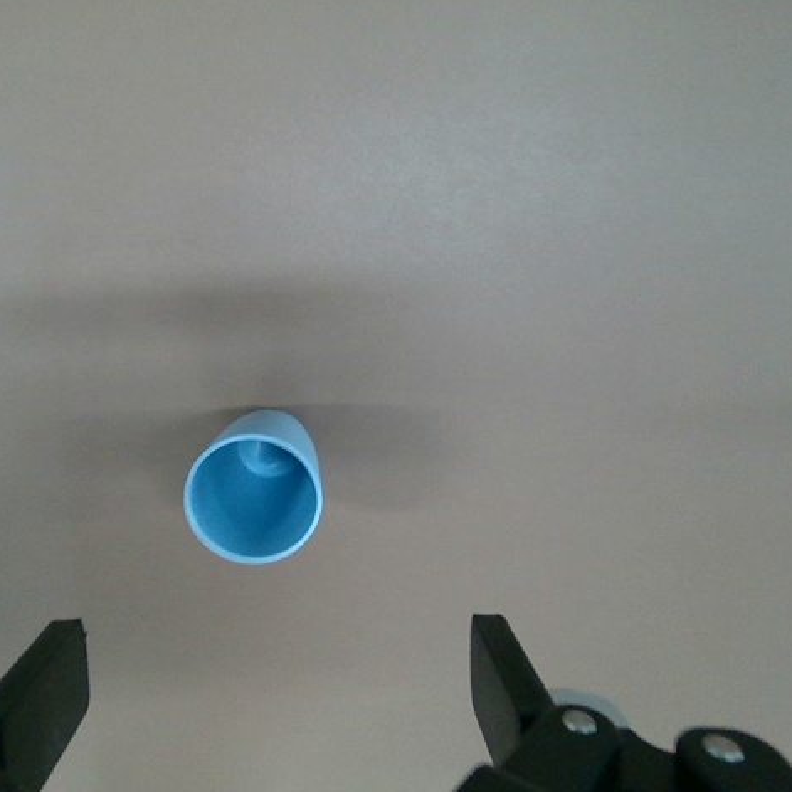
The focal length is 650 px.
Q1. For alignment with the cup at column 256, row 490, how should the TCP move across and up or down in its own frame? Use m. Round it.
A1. Go 0.03 meters to the left and 0.04 meters down.

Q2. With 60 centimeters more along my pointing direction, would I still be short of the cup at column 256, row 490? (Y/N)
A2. N

